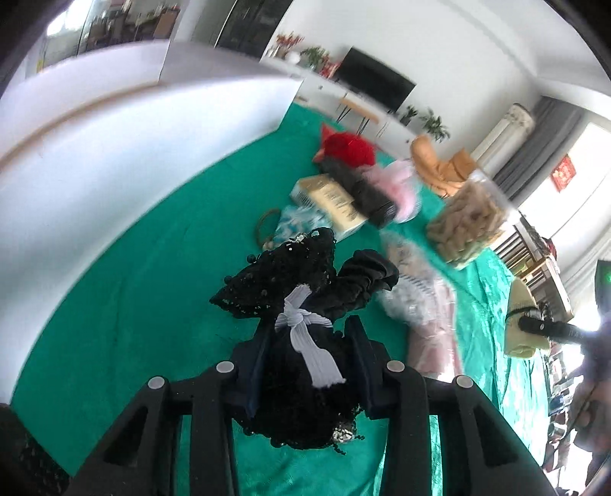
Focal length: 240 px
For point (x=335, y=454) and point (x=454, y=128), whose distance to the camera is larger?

point (x=454, y=128)

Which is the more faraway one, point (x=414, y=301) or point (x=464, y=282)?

point (x=464, y=282)

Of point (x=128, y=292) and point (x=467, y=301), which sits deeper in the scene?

point (x=467, y=301)

